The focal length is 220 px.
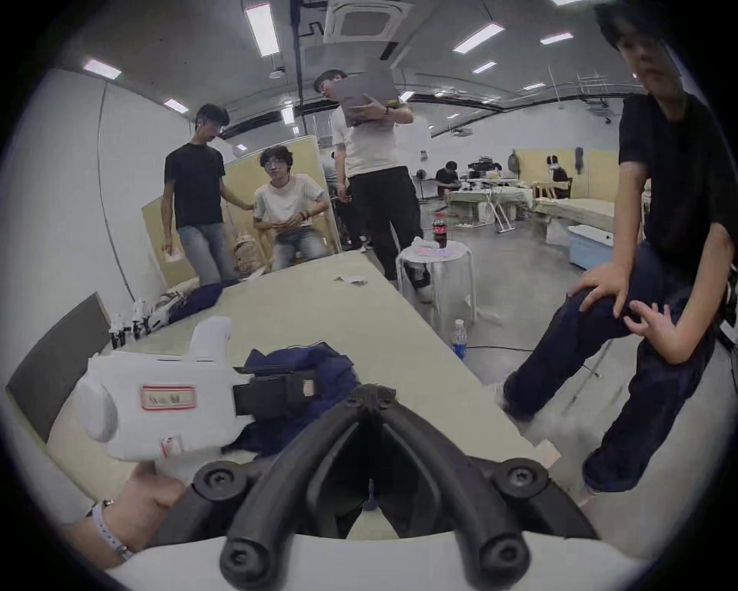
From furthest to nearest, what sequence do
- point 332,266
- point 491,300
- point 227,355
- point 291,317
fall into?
1. point 491,300
2. point 332,266
3. point 291,317
4. point 227,355

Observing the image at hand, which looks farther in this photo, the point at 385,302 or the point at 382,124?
the point at 382,124

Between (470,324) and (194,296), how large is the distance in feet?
4.977

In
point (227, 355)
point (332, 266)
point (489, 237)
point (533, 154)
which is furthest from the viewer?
point (533, 154)

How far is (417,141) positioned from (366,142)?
7062 mm

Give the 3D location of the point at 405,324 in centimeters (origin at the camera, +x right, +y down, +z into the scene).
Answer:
(8.4, 6.6, 49.8)

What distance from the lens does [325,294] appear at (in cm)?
71.8

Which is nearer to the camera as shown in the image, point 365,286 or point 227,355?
point 227,355

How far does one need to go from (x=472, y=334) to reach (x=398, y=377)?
89.9 centimetres

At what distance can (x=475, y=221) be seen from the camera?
3.420 m

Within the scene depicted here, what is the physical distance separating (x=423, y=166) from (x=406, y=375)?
8.091 meters

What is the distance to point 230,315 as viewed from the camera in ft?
2.359

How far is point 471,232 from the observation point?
111.07 inches

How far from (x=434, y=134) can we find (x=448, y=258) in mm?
8065

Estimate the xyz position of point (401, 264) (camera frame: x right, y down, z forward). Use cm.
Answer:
(16.0, -15.0, 104.9)

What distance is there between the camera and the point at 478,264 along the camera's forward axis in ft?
6.132

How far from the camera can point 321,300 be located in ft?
2.270

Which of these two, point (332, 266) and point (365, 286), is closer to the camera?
point (365, 286)

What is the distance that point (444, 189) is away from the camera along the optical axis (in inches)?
159.33

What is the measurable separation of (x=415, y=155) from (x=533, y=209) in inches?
230.82

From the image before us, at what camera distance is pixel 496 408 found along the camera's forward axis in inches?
10.27

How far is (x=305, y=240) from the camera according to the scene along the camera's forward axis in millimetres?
1456

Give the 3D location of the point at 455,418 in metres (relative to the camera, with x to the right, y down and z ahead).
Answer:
(0.124, 0.176, 0.268)
